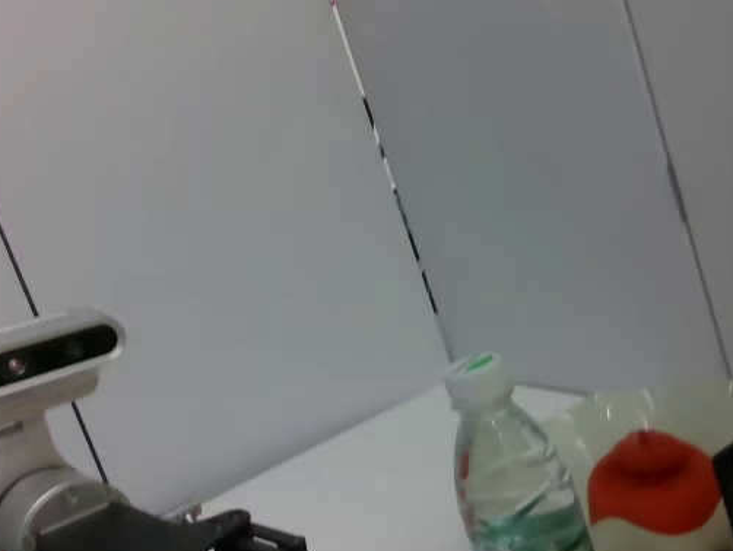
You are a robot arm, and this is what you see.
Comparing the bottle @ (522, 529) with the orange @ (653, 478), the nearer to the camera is the bottle.
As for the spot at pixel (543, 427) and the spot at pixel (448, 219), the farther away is the spot at pixel (448, 219).
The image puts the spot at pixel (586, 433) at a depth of 66 cm.
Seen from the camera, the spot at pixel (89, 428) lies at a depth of 89 cm.
